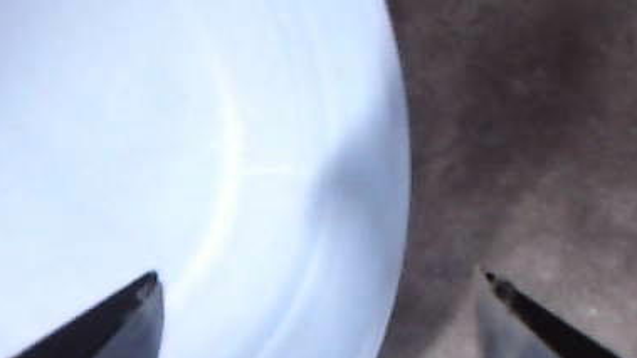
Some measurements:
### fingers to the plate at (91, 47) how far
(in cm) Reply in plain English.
About 8.1 cm from the plate at (91, 47).

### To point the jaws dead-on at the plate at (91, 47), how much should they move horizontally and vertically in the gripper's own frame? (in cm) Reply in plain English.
Move 5.4 cm to the left and 3.1 cm up.

